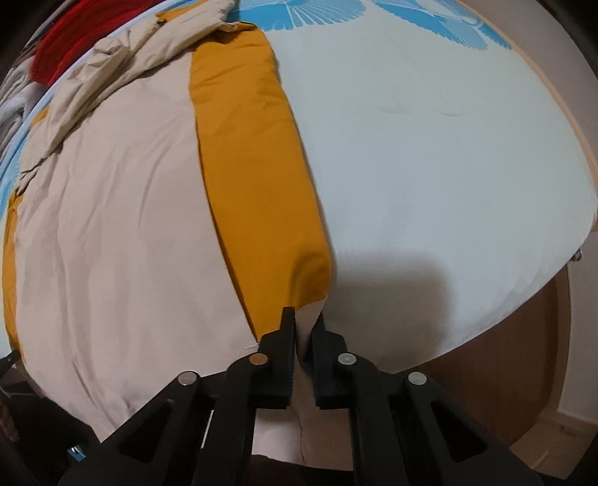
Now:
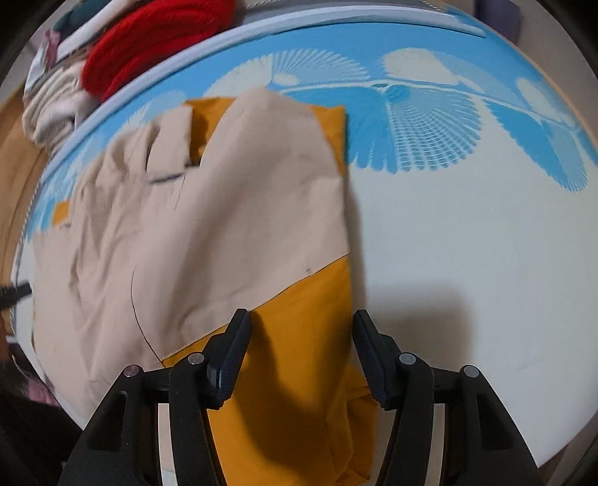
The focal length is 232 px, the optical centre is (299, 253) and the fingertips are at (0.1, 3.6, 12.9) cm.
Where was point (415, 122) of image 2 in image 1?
[308, 8]
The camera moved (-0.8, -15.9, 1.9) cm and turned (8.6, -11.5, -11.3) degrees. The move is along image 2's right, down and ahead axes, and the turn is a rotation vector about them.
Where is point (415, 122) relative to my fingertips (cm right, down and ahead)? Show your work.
Match in image 1: (308, 8)
Lens distortion: too large to triangulate
Estimated depth: about 20.4 cm
Right of the camera: about 12.9 cm
Down from the camera: about -14.7 cm
Offset = (right, down, depth) - fingertips = (12.9, -14.7, 20.4) - (0.1, 3.6, 12.9) = (12.8, -18.3, 7.5) cm
Between the fingers? no
